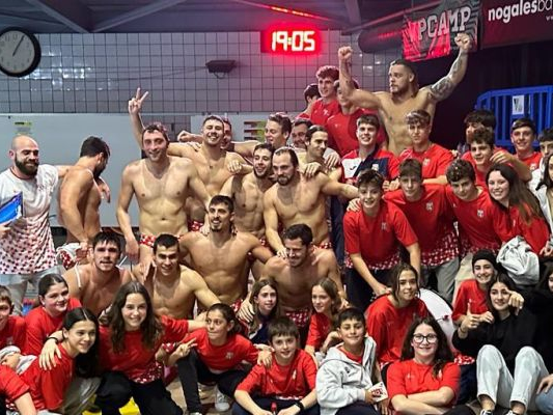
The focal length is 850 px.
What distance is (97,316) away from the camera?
6.03 meters

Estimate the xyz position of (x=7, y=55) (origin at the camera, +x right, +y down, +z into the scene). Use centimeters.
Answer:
(-462, -262, 1496)

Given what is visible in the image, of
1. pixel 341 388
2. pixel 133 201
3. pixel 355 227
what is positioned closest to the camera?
pixel 341 388

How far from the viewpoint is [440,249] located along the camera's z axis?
6579mm

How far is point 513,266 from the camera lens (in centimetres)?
564

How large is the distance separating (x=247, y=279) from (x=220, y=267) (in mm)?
325

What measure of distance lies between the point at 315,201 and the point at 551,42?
497 cm

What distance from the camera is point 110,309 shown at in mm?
5520

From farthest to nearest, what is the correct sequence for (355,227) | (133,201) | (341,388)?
1. (133,201)
2. (355,227)
3. (341,388)

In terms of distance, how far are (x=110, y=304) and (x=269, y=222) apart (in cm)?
144

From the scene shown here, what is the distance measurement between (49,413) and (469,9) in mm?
7402

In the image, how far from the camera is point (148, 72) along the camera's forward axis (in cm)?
1497

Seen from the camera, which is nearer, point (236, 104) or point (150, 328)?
point (150, 328)

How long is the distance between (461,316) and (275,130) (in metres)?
2.88

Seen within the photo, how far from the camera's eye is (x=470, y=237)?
6.38 m

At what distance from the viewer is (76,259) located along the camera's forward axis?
679 centimetres

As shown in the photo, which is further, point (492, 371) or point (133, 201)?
point (133, 201)

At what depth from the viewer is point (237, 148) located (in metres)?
8.56

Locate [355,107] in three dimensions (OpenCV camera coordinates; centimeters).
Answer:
(77, -98, 830)

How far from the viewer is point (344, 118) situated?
8404 millimetres

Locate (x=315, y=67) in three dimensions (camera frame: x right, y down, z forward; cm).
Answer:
(68, -239, 1454)

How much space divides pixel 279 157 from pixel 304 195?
15.6 inches

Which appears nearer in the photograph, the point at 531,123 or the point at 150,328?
the point at 150,328
